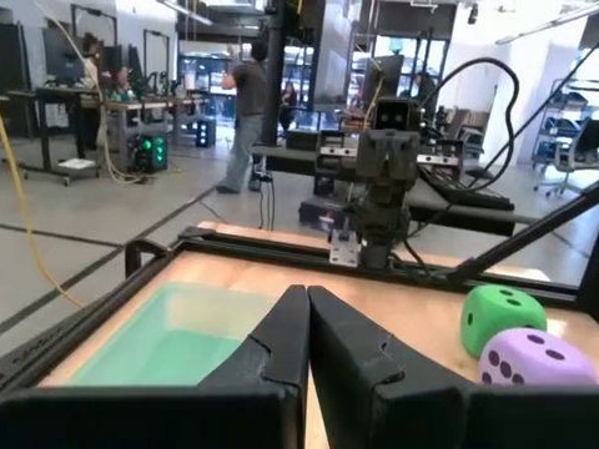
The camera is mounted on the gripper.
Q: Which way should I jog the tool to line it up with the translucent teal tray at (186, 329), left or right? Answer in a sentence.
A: The lateral correction needed for the translucent teal tray is to the left.
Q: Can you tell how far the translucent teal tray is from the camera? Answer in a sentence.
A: The depth of the translucent teal tray is 520 mm.
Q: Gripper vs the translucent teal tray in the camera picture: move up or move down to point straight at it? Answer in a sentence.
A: To point straight at the translucent teal tray, the robot's hand shifts in its camera picture down.
